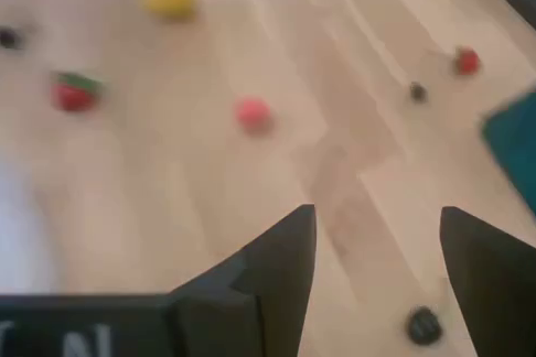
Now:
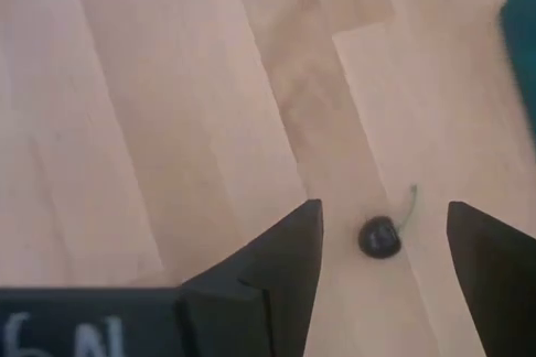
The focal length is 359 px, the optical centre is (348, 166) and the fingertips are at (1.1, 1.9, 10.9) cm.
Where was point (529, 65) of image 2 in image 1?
[516, 165]
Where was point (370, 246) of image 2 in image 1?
[416, 335]
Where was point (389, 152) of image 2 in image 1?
[417, 252]
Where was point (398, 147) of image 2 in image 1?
[423, 246]
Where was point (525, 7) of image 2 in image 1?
[500, 126]
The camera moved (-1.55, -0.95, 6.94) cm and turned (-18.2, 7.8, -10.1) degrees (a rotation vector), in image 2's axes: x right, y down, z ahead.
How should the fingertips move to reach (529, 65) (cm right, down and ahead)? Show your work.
Same point in image 1: (516, 165)
Lens distortion: small
Corrected for the turn = (516, 165) rotated by (18.2, -7.8, 10.1) degrees = (472, 76)
Parallax in x = 472 − 529 = -57 px
Pixels from centre = 472 − 348 = 124 px
Depth = (focal length × move right − pixels from centre × move ahead) / parallax = (359 × (-1.55) − 124 × 6.94) / (-57) = (-556.45 − 860.56) / (-57) = -1417.01 / (-57) = 24.9 cm
Right of the camera ≈ 12.7 cm
Down from the camera ≈ -7.1 cm
From the fingertips = (right, down, depth) − fingertips = (12.7, -7.1, 24.9) − (1.1, 1.9, 10.9) = (11.6, -9.0, 14.0) cm
Would closing now pinch that exact spot? no
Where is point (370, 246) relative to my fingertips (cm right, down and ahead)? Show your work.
Same point in image 1: (416, 335)
Lens distortion: small
Corrected for the turn = (416, 335) rotated by (18.2, -7.8, 10.1) degrees = (344, 213)
Parallax in y = 213 − 246 = -33 px
Pixels from centre = 213 − 166 = 47 px
Depth = (focal length × move down − pixels from centre × move ahead) / parallax = (359 × (-0.95) − 47 × 6.94) / (-33) = (-341.05 − 326.18) / (-33) = -667.23 / (-33) = 20.2 cm
Right of the camera = (x − centre x) × depth / focal length = (370 − 348) × 20.2 / 359 = 1.2 cm
Down from the camera = (y − centre y) × depth / focal length = (246 − 166) × 20.2 / 359 = 4.5 cm
From the fingertips = (right, down, depth) − fingertips = (1.2, 4.5, 20.2) − (1.1, 1.9, 10.9) = (0.1, 2.6, 9.3) cm
Would closing now pinch that exact spot? no
